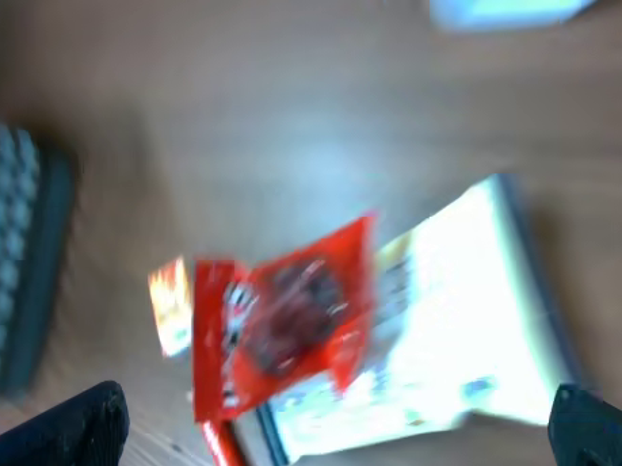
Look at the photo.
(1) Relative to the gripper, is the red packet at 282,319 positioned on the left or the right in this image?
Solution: Left
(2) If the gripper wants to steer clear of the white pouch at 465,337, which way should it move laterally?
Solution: Left
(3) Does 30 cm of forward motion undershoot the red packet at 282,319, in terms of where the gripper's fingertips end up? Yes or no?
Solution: No
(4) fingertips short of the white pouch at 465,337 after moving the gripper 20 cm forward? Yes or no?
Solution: No
